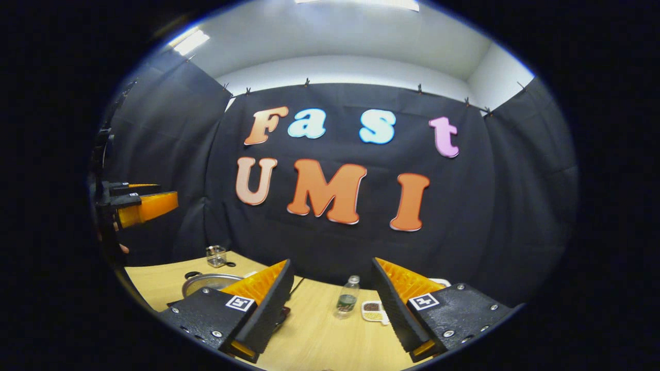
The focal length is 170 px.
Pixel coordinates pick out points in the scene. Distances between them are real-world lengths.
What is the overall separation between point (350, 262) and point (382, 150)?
644mm

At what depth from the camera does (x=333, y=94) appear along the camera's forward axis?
0.829m

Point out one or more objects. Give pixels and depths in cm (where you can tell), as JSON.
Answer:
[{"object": "small divided dish", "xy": [372, 311], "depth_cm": 43.5}, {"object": "wire holder", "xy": [216, 255]}, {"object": "wooden worktop", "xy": [320, 335]}, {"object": "dark induction cooktop", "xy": [283, 314]}, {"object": "water bottle", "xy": [347, 301]}]

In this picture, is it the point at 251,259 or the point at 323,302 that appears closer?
the point at 323,302

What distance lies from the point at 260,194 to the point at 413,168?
79.2 centimetres

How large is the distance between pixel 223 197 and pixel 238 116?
62.8cm

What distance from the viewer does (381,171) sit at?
0.752m

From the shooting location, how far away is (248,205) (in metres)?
0.825

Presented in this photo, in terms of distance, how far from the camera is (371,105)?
79.1 cm

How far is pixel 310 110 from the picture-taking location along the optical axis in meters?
0.835

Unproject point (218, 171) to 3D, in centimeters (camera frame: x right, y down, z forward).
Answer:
(-72.3, -13.0, 87.4)

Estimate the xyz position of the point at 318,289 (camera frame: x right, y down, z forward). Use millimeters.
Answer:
(-55, 500, 604)

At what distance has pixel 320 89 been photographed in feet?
2.776

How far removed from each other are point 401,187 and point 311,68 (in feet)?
4.253

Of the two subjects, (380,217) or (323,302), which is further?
(380,217)

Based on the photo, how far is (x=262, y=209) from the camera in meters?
0.809

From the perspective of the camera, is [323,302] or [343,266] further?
[343,266]

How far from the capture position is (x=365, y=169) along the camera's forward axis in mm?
761
